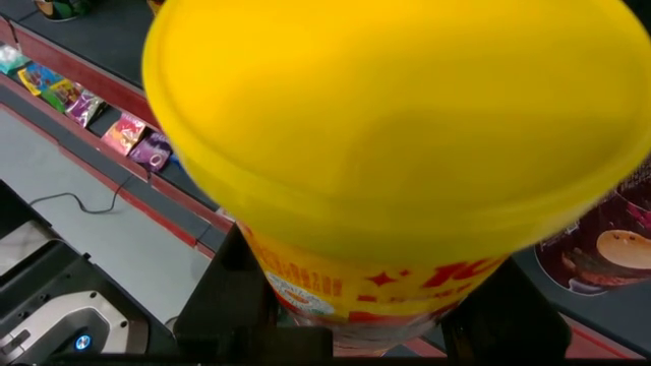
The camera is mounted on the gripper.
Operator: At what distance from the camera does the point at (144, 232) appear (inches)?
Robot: It's about 52 in away.
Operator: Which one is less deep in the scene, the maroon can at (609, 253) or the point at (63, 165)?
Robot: I'd say the maroon can at (609, 253).
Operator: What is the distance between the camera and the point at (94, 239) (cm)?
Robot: 133 cm, roughly.
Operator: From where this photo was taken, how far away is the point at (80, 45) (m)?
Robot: About 0.48 m from the camera.
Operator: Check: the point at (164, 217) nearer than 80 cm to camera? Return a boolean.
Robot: False
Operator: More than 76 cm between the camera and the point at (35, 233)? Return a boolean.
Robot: False
